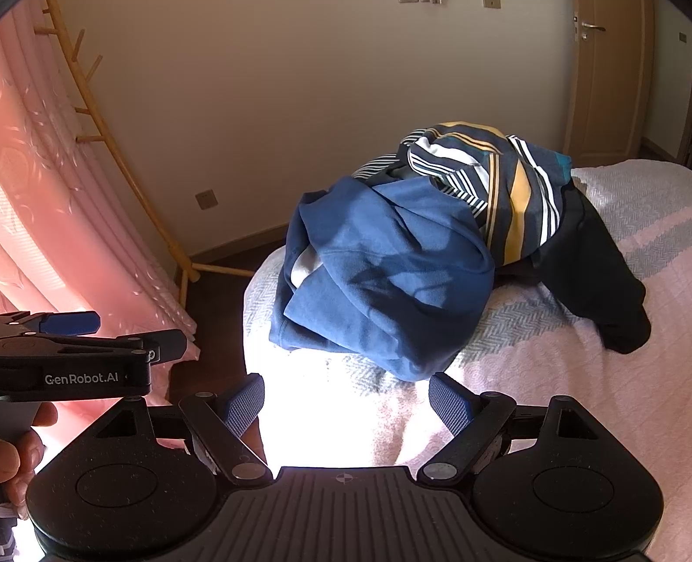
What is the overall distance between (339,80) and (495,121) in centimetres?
72.9

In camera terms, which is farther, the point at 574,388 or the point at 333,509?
the point at 574,388

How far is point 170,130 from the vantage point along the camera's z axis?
1.060m

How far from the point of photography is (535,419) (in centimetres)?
7.7

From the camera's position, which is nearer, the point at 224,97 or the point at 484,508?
the point at 484,508

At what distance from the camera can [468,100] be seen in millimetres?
1187

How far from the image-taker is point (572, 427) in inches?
2.67

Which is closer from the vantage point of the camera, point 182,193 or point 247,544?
point 247,544

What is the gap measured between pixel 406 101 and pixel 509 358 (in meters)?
1.214

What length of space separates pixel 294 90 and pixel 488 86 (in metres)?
0.814

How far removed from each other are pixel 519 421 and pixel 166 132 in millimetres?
1394

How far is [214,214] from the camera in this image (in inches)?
54.75

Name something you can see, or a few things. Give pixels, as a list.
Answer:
- black garment (597, 276)

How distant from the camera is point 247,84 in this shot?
3.367 feet

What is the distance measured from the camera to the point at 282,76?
1.032 m

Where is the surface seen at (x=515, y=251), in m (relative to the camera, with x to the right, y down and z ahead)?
(0.184, -0.034, 0.320)

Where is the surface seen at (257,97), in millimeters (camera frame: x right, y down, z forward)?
(-331, -702, 1073)

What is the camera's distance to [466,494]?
0.049 meters
